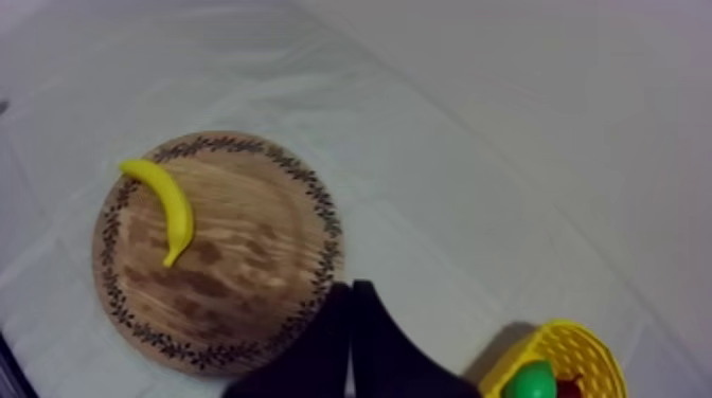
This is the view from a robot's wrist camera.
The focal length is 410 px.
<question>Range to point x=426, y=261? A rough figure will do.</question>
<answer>501 mm</answer>
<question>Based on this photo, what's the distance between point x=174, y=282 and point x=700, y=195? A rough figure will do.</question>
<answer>673 mm</answer>
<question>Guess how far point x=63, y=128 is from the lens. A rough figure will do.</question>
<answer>467 mm</answer>
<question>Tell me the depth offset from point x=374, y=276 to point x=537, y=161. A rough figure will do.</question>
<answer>90 mm</answer>
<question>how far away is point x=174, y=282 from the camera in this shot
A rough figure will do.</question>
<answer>424 mm</answer>
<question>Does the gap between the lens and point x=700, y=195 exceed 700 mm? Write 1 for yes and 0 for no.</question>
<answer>0</answer>
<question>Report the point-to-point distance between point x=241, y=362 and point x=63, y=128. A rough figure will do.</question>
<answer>416 mm</answer>
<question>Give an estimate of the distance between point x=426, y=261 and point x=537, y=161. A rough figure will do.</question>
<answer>233 mm</answer>
